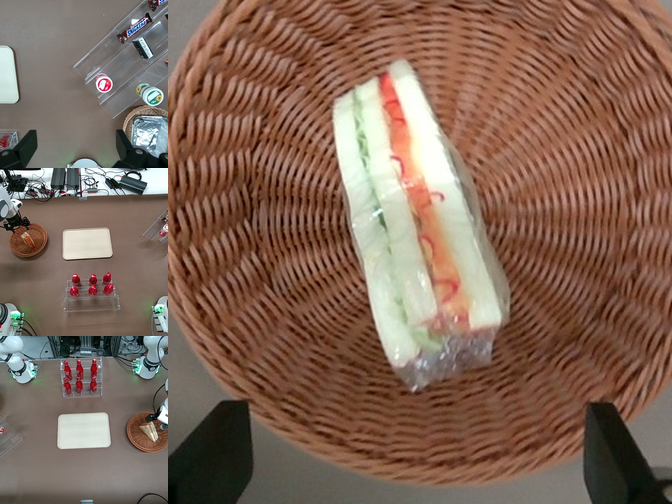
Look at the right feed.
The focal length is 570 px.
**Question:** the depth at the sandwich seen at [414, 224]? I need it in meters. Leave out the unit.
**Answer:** 0.233

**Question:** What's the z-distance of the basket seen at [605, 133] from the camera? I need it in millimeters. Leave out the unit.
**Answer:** 300

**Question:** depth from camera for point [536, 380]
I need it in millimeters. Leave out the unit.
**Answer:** 333

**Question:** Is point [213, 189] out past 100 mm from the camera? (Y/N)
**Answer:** Y

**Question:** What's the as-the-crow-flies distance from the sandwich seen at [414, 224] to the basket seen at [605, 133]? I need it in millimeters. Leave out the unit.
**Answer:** 134

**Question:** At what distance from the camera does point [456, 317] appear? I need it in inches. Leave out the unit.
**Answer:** 8.4

